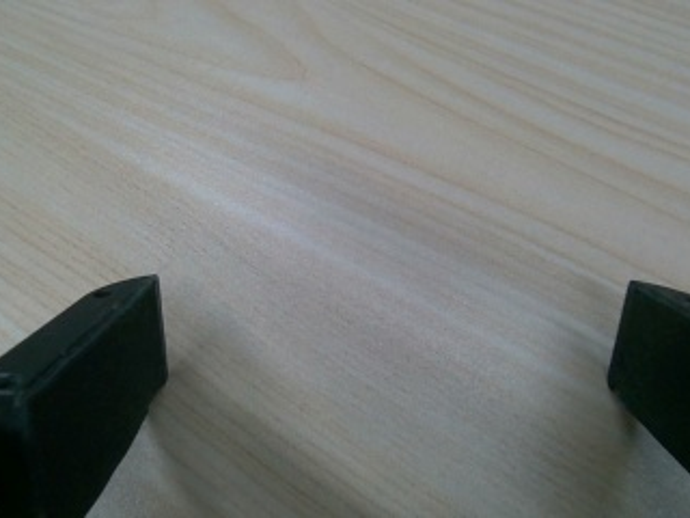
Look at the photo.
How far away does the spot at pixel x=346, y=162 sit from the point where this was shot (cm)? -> 12.2 cm
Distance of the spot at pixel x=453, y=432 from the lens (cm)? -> 9.2 cm
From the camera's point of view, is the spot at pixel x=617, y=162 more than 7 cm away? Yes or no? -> Yes
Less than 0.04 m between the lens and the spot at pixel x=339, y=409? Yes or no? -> No
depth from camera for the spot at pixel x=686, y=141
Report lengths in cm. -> 12.6 cm
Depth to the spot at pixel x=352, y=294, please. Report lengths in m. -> 0.106 m
